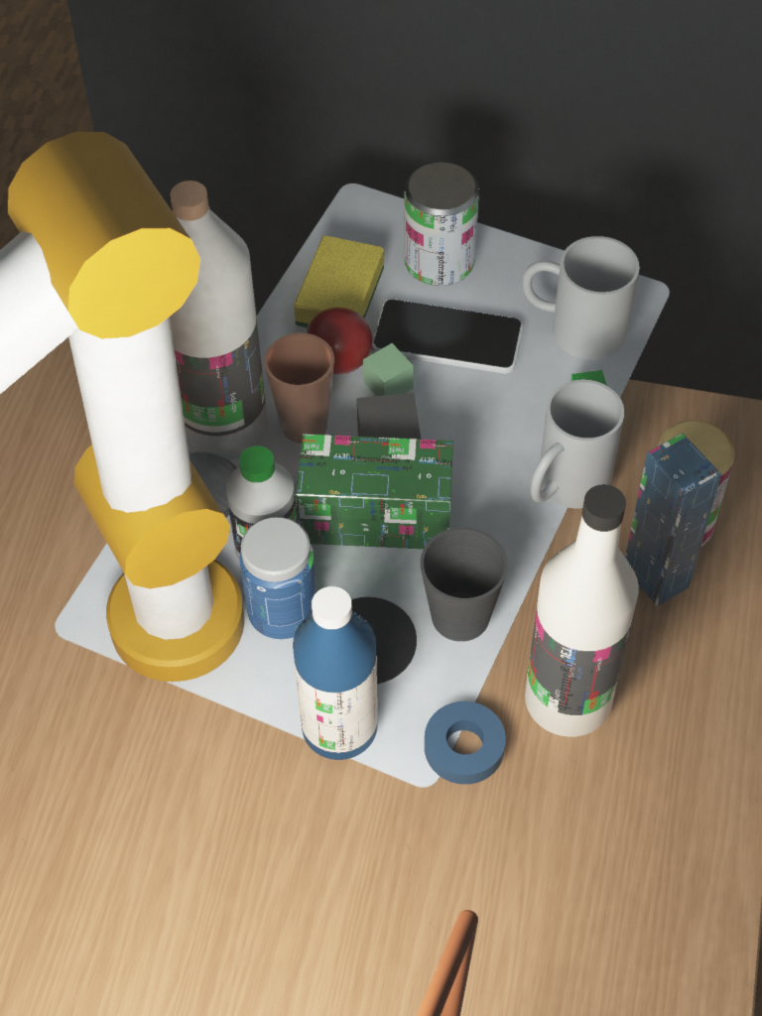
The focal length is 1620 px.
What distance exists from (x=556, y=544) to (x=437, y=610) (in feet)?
0.526

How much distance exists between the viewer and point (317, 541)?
149.3 centimetres

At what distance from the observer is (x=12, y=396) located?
1.602m

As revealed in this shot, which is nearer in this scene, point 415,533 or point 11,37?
point 415,533

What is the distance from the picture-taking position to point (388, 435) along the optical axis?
1.500m

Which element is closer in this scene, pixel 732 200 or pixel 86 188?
pixel 86 188

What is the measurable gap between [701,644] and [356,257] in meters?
0.537

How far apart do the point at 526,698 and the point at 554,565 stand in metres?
0.198

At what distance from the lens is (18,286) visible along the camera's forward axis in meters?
1.025

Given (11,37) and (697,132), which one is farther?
(11,37)

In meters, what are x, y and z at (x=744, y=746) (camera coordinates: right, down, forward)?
(0.310, 0.204, 1.381)

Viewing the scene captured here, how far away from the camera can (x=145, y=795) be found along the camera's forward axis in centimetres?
136.0

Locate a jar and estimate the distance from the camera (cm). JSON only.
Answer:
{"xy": [277, 576], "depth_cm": 135.3}

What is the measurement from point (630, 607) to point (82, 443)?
0.599m

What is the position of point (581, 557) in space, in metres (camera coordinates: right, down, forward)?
(0.149, 0.037, 1.202)

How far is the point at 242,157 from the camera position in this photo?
1.934 m

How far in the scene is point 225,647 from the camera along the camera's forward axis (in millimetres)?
1409

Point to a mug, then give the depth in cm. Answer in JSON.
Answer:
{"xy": [585, 311], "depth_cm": 156.2}

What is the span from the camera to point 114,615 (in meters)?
1.416
